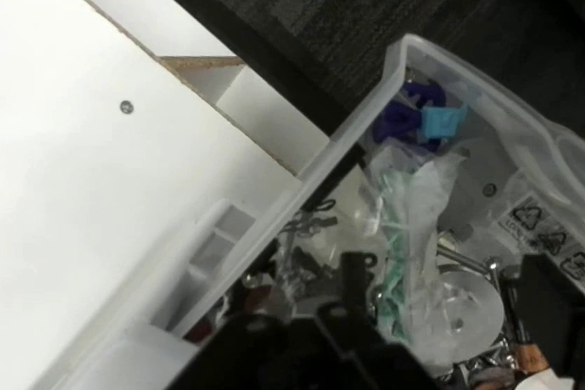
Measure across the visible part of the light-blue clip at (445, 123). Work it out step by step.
Real size ~ 1.4 cm
Endpoints: (422, 123), (459, 123)
Size in pixels = 459 - 422 = 37 px
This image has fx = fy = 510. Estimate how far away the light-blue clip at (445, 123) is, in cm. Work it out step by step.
Distance from the camera = focal length * real size / size in pixels = 510 * 1.4 / 37 = 19.3 cm
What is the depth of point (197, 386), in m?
0.096
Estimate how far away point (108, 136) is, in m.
0.308
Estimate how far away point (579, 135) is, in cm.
110.6
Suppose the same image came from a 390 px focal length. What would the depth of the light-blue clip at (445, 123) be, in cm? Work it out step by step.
Distance from the camera = focal length * real size / size in pixels = 390 * 1.4 / 37 = 14.8 cm
